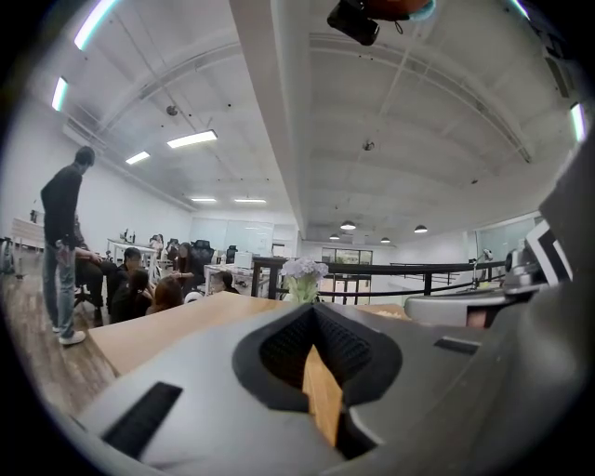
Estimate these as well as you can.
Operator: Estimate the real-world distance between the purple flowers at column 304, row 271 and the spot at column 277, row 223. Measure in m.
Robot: 5.21
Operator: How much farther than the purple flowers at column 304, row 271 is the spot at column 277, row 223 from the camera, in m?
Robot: 5.06
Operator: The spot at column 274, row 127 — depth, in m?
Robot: 1.07
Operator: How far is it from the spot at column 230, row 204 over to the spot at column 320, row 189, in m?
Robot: 3.84
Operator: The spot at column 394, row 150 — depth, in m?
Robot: 2.58
